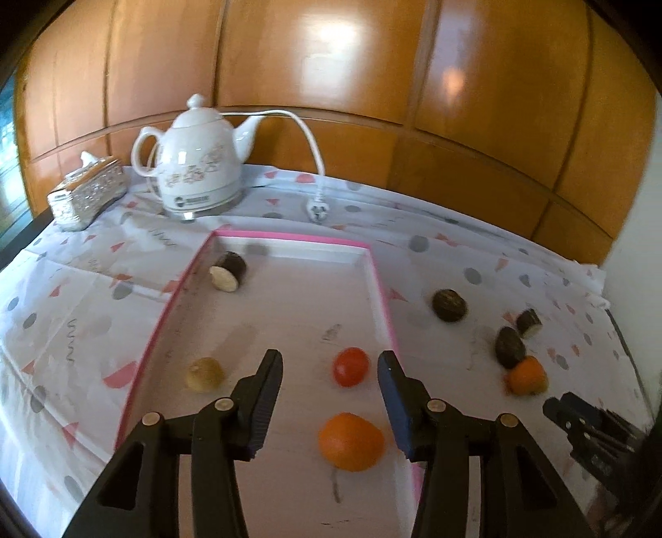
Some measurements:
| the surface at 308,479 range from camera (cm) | 13 |
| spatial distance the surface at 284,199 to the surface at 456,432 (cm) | 43 |
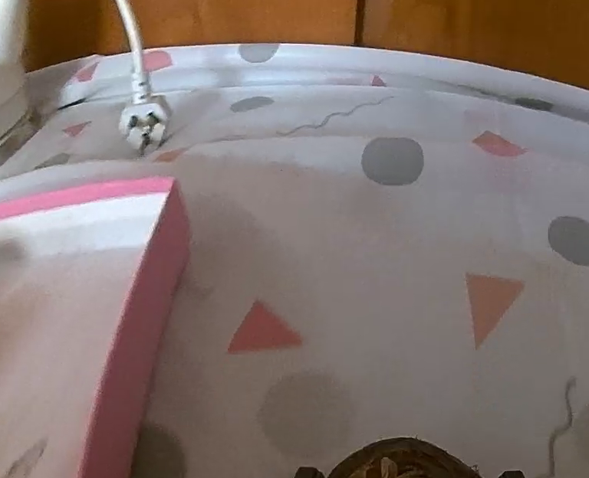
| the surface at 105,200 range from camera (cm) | 19 |
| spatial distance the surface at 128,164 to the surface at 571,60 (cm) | 33 |
